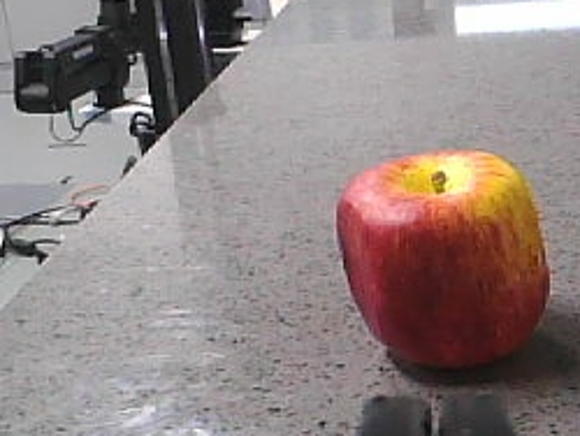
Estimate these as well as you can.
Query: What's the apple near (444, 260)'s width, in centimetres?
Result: 6.5 cm
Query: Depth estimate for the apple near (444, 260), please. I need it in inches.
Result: 14.1 in
